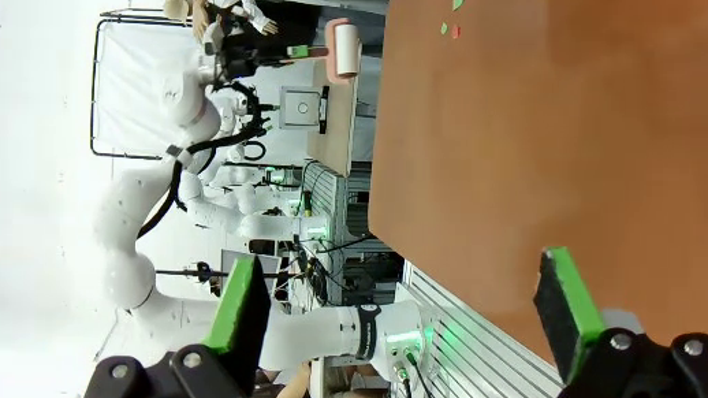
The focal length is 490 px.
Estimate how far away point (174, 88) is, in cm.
94.9
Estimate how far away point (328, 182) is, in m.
2.393
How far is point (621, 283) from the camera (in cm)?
46.4
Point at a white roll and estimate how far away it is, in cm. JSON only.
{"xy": [346, 33], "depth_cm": 98.2}
